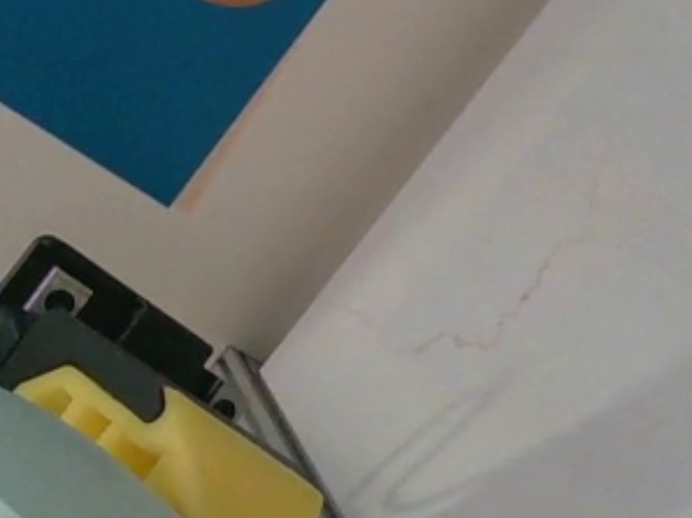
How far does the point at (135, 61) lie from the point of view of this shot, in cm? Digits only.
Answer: 69.7
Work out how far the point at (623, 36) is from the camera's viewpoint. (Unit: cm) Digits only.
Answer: 65.0
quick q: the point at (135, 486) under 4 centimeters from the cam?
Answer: no
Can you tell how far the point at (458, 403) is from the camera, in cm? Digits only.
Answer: 58.6
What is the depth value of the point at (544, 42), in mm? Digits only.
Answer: 714
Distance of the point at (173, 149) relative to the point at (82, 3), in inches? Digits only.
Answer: 5.1
